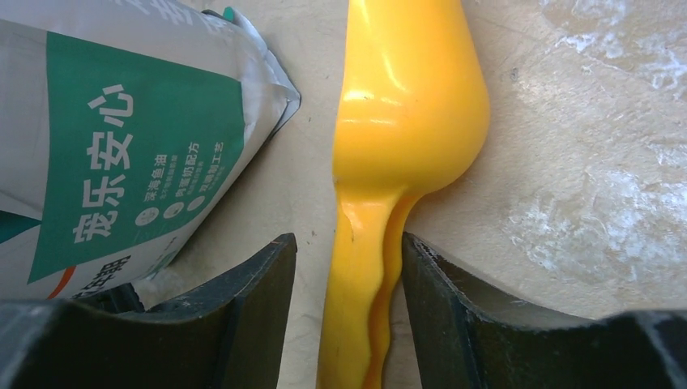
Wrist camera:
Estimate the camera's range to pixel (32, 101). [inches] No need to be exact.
About 5 inches.
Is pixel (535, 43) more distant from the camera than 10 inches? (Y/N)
N
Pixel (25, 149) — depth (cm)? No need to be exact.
About 12 centimeters from the camera.
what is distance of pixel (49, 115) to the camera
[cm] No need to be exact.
Maybe 13 centimeters.
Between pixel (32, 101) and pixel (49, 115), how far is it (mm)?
Straight line: 7 millimeters.
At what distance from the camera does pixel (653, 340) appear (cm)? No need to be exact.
I'd say 3 centimeters.
